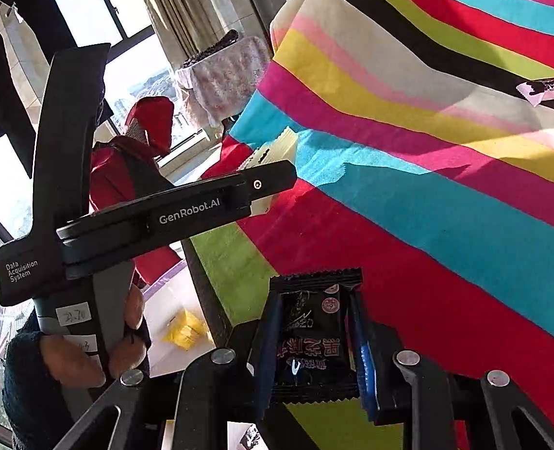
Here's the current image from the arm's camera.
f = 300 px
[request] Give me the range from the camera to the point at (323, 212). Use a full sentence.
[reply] Along the camera's viewing axis, the point at (323, 212) is 215mm out.
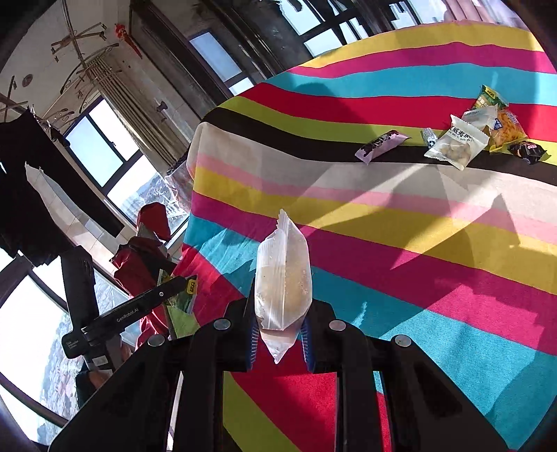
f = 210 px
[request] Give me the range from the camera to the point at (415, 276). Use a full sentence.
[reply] Along the camera's viewing axis, the point at (415, 276) is 137mm out.
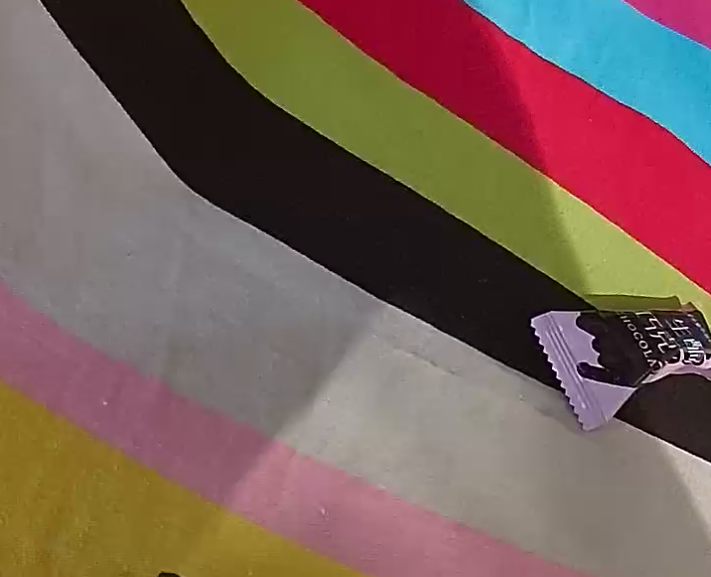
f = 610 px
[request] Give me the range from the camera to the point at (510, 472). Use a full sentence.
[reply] Along the camera's viewing axis, the point at (510, 472) is 152mm out.
